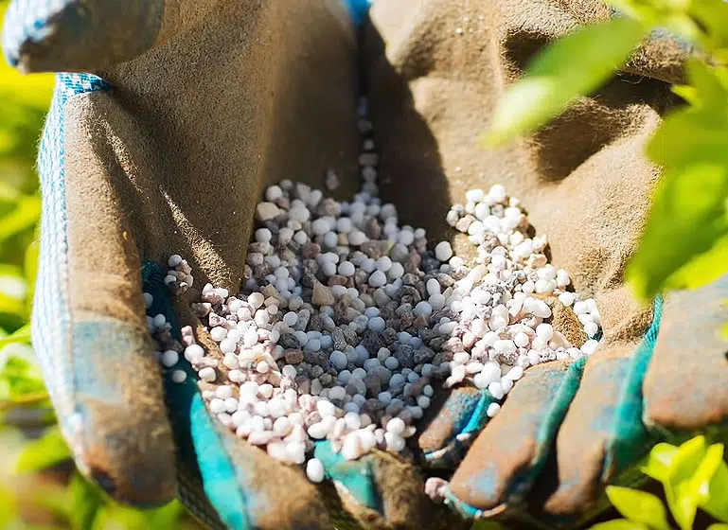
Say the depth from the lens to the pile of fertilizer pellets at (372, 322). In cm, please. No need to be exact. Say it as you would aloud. Twenty-eight centimetres
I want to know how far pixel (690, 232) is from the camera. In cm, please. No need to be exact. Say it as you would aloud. Seventeen centimetres
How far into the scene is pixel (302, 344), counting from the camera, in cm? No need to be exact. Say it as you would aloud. Twenty-seven centimetres
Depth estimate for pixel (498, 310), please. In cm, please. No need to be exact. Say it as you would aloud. Twenty-seven centimetres
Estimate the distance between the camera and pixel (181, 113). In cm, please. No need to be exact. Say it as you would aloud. Twenty-seven centimetres
